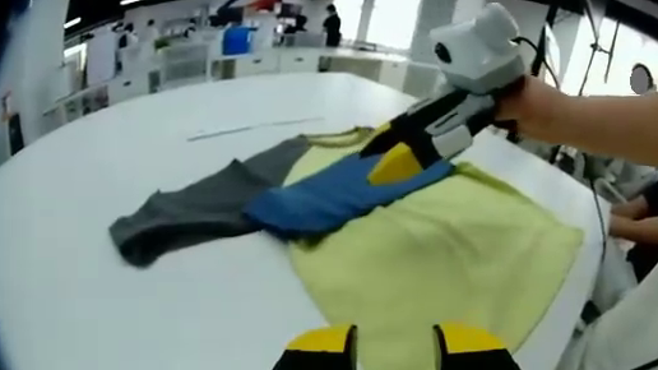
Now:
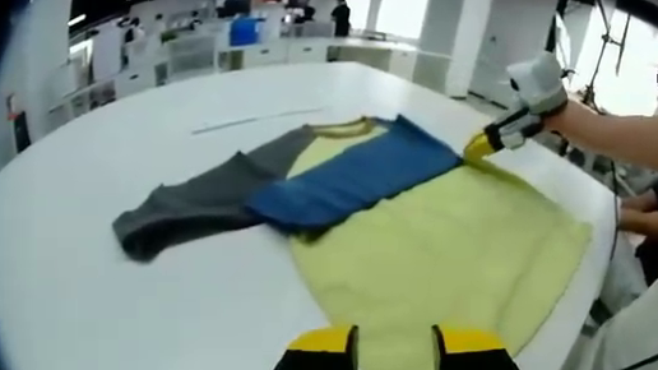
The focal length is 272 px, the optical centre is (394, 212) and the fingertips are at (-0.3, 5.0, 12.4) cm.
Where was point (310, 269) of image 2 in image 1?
[309, 275]
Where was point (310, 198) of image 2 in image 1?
[307, 205]
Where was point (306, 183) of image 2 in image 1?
[302, 190]
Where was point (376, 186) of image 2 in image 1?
[371, 194]
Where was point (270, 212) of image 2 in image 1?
[268, 219]
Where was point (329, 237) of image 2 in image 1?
[327, 243]
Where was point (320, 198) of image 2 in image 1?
[317, 205]
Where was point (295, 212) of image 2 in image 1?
[292, 219]
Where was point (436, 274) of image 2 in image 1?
[433, 279]
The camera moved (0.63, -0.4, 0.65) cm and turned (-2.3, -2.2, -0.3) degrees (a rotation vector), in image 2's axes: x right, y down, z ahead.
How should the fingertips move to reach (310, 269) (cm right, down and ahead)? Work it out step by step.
Match in image 1: (309, 275)
Lens distortion: too large to triangulate
Estimated depth ≈ 21.7 cm
Right of the camera ≈ -7.1 cm
Down from the camera ≈ 4.8 cm
From the fingertips = (right, down, depth) - fingertips = (-7.1, 4.8, 21.7) - (-0.3, 5.0, 12.4) = (-6.8, -0.2, 9.3) cm
Is that point where the fingertips would close? no
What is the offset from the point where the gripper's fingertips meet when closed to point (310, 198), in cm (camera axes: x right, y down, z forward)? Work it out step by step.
Match in image 1: (307, 205)
Lens distortion: small
Corrected for the turn = (307, 205) rotated by (2.3, 2.2, 0.3) degrees = (318, 194)
Shift in x = 318 - 310 = 8 px, too small to triangulate
Estimated depth ≈ 27.5 cm
Right of the camera ≈ -8.8 cm
Down from the camera ≈ -1.5 cm
From the fingertips = (right, down, depth) - fingertips = (-8.8, -1.5, 27.5) - (-0.3, 5.0, 12.4) = (-8.5, -6.5, 15.1) cm
Is that point where the fingertips would close? no
